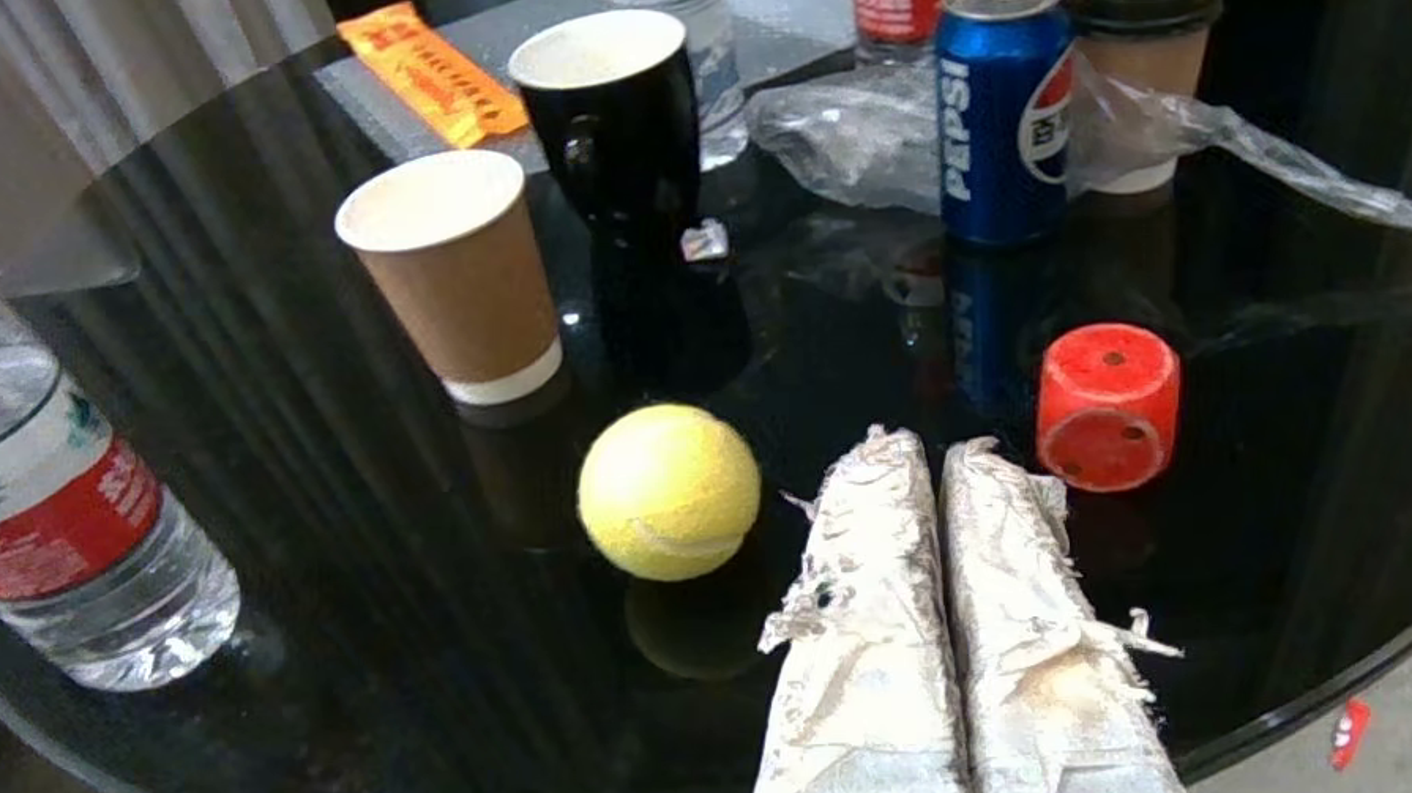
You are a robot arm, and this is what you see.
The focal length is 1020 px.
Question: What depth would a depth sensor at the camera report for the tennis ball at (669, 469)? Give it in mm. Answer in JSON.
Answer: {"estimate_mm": 352}

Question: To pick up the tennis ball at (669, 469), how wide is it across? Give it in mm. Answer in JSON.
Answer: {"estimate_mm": 62}

